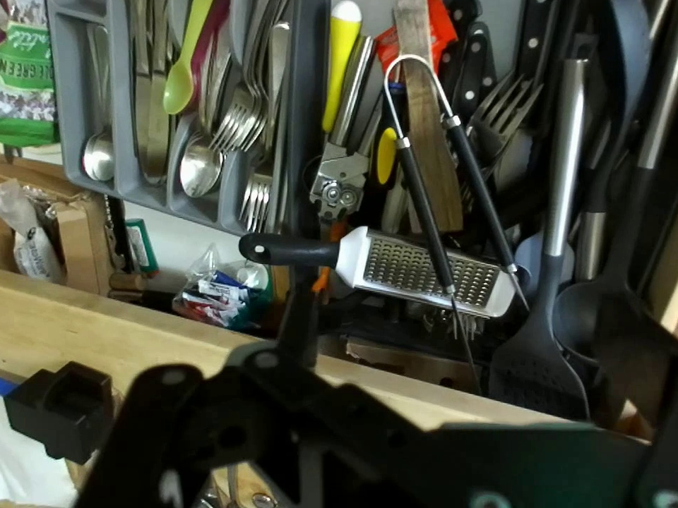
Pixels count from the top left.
Estimate depth: pixel (596, 442). Reply in plain English.
The camera is separated from pixel (596, 442) by 3.6 inches.
Distance of pixel (17, 75) from the lens? Reply in plain English.
Pixel (17, 75) appears at a camera distance of 20.4 inches.
If I'm looking through this camera, how far away is the bag at pixel (6, 82)? Reply in plain English.
In this image, the depth of the bag at pixel (6, 82) is roughly 20.3 inches.
Is pixel (250, 249) nearer to the camera than pixel (545, 472), or the other way round? Reply in plain English.
Looking at pixel (545, 472) and pixel (250, 249), what sits nearer the lens is pixel (545, 472).
